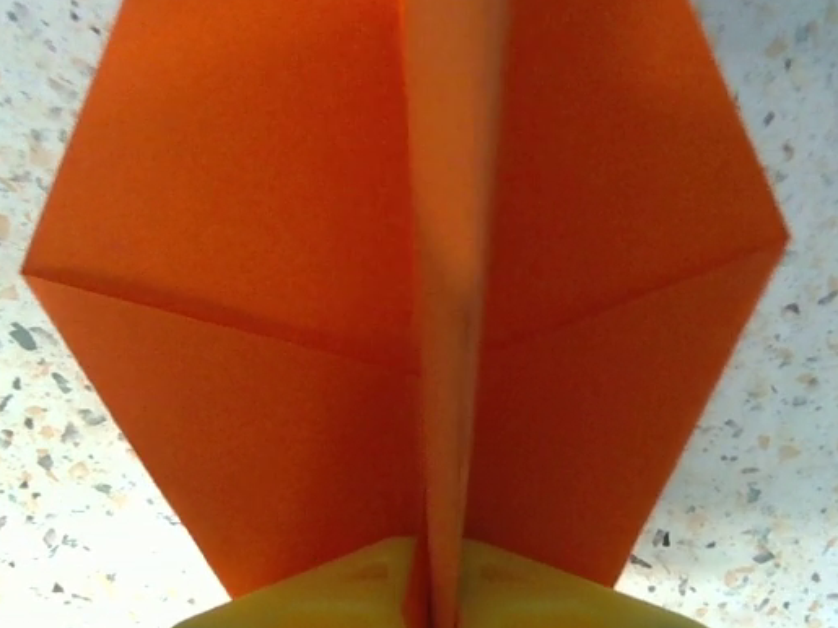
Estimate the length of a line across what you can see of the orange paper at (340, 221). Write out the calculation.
Physical size ≈ 10.2 cm
Opposite edges: (89, 96), (703, 403)
Size in pixels = √((703 - 89)² + (403 - 96)²) = 686 px
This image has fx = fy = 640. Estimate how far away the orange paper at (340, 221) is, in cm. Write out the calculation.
Distance from the camera = focal length · physical size / size in pixels = 640 · 10.2 / 686 = 9.5 cm
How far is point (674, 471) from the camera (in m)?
0.105
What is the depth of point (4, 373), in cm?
10.6
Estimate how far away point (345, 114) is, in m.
0.090
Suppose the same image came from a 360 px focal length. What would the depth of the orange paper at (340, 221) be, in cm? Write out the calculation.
Distance from the camera = focal length · physical size / size in pixels = 360 · 10.2 / 686 = 5.4 cm
